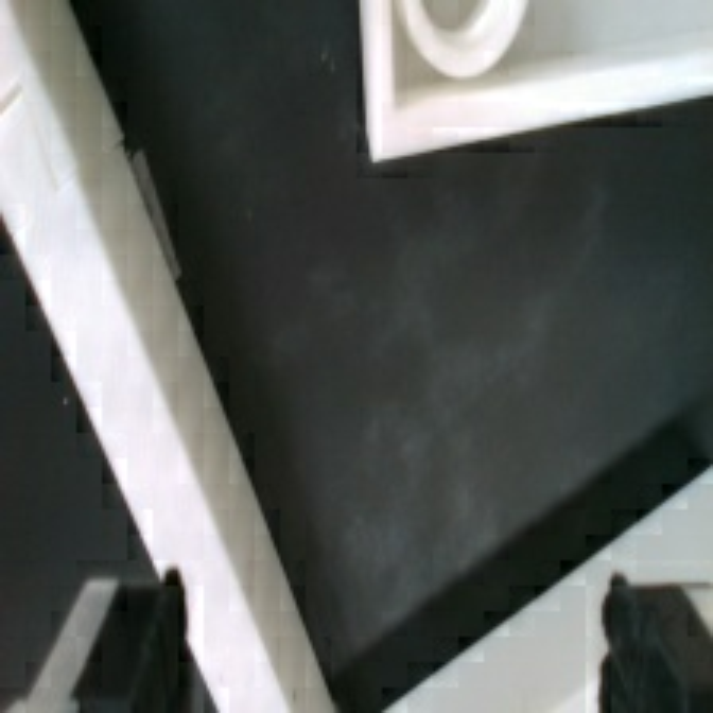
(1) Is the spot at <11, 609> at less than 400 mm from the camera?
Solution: yes
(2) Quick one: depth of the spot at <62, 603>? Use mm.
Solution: approx. 183 mm
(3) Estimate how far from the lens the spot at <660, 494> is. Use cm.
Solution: approx. 18.2 cm
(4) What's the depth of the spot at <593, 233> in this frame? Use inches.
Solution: approx. 6.4 in
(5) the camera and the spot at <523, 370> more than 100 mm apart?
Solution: yes
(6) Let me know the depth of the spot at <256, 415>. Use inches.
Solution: approx. 6.7 in
